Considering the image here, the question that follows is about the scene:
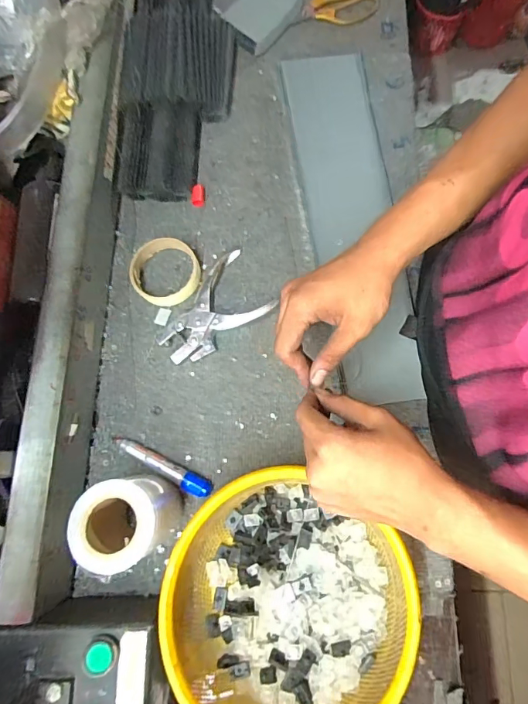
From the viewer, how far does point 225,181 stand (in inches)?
23.69

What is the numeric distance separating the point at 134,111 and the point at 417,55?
1.424m

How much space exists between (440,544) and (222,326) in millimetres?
334

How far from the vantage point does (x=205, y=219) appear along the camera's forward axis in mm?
593

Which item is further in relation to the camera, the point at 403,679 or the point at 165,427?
the point at 165,427

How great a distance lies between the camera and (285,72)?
61.0cm

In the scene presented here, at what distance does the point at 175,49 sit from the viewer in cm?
61.2

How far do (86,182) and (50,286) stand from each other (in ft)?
0.440

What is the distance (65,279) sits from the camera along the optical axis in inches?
19.71

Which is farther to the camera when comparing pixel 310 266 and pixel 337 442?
pixel 310 266

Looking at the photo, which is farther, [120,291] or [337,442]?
[120,291]

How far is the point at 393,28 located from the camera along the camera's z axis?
2.063ft

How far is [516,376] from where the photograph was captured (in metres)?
0.295

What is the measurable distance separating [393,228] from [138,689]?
1.667 ft

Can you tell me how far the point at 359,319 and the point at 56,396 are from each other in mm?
325

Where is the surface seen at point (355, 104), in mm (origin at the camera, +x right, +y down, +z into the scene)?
(135, -362, 604)

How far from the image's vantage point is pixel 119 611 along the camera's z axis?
494 mm

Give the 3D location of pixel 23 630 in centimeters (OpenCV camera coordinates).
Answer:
(-21.6, 25.0, 43.1)

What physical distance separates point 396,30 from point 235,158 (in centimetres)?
32.8

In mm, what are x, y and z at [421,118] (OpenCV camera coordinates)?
(594, -879, 1547)

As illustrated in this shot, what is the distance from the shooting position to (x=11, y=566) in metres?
0.447

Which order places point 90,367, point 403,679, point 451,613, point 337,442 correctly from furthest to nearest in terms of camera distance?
point 90,367 → point 451,613 → point 403,679 → point 337,442

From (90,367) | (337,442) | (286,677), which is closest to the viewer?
(337,442)
